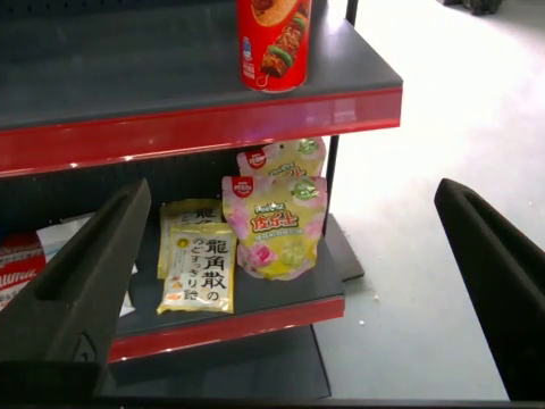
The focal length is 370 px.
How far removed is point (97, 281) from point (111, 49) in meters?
0.43

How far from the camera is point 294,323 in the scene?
698mm

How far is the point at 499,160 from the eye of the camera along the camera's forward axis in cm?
178.4

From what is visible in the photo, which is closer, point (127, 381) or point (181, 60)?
point (181, 60)

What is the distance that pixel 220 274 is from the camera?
692 mm

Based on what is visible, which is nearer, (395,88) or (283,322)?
(395,88)

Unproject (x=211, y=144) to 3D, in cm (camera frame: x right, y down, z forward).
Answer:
(-6.0, -5.7, 35.7)

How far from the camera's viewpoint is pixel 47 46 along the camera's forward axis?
447 millimetres

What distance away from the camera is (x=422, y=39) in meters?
2.54

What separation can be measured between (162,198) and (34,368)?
31.21 inches

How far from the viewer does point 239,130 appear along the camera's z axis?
0.36m

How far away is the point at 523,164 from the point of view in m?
1.78

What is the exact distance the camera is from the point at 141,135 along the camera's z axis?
1.110 feet

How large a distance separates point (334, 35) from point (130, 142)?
27.8 cm

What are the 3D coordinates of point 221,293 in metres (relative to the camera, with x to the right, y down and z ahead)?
(-0.093, 0.160, 0.668)

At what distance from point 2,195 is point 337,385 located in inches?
38.69

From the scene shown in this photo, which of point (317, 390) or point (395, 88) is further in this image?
point (317, 390)
